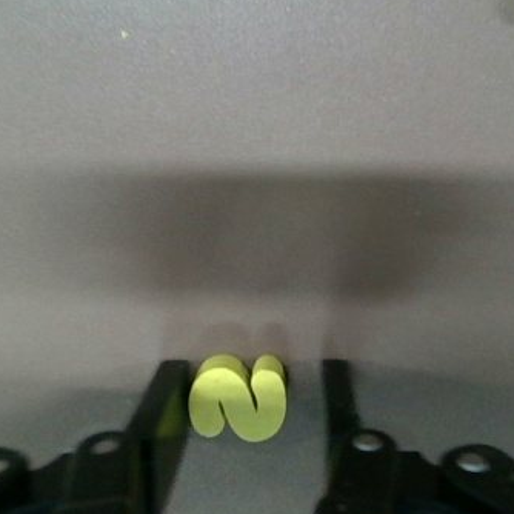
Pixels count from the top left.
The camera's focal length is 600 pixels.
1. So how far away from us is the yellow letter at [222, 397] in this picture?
roughly 14.9 cm
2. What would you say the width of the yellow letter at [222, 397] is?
roughly 2.4 cm
